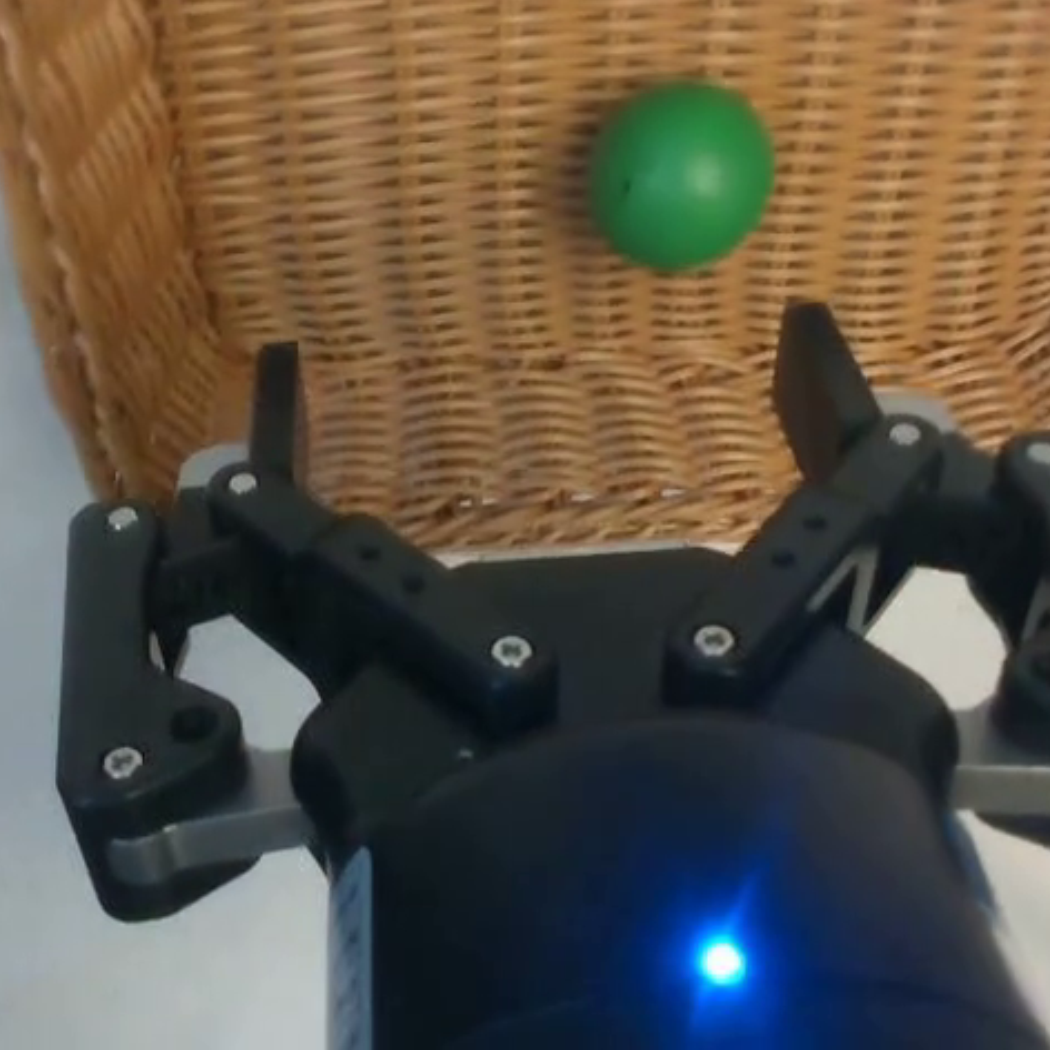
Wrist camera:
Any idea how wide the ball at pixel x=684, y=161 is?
approx. 4.3 cm
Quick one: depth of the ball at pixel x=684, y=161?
approx. 31.8 cm
